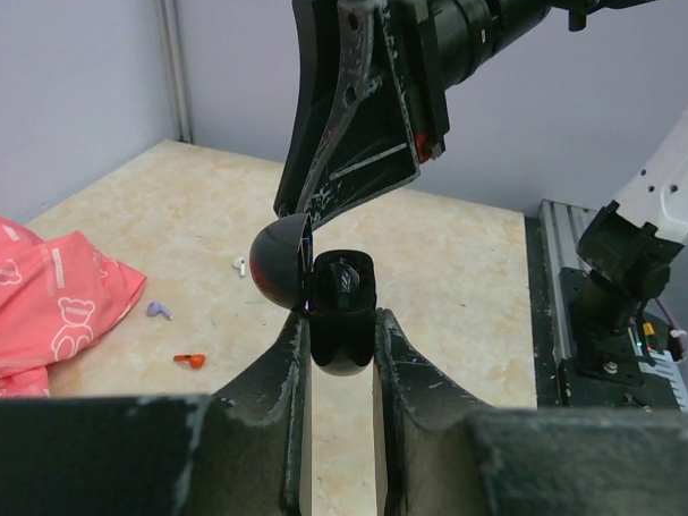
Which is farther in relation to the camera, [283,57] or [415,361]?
[283,57]

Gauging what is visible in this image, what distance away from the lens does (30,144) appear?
2.028 ft

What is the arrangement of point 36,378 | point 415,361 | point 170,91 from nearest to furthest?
point 415,361, point 36,378, point 170,91

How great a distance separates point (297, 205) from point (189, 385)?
276 millimetres

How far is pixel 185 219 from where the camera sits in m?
0.67

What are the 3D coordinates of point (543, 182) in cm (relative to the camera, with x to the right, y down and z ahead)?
(35.4, -13.5, 78.3)

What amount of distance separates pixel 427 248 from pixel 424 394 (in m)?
0.59

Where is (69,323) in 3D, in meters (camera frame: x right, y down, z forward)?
(-0.271, 0.065, 0.432)

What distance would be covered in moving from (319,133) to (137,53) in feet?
2.26

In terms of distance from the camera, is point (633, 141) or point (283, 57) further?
point (283, 57)

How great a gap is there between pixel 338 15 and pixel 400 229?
0.50 meters

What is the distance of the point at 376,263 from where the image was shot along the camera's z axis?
2.031 ft

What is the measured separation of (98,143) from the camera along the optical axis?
2.411ft

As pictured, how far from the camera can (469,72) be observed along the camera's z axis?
10.03 inches

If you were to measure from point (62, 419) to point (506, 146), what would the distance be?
32.23 inches

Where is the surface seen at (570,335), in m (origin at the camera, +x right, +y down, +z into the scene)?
(0.272, 0.092, 0.527)

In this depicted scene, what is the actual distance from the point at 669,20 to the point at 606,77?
94 millimetres

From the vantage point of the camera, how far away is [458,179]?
2.703ft

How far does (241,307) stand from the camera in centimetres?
52.8

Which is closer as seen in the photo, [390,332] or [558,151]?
[390,332]

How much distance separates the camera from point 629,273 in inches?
18.04

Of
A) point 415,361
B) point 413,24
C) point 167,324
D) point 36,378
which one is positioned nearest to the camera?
point 415,361

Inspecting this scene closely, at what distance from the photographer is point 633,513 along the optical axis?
0.097ft
